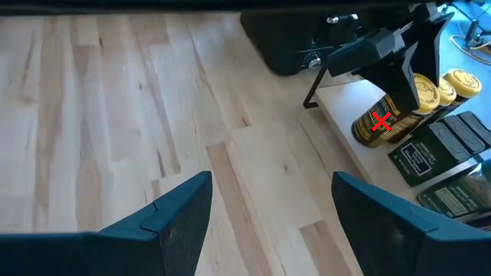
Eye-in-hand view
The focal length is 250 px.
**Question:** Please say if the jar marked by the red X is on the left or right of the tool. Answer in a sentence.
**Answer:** Pretty sure it's right.

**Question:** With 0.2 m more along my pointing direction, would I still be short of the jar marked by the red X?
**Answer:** yes

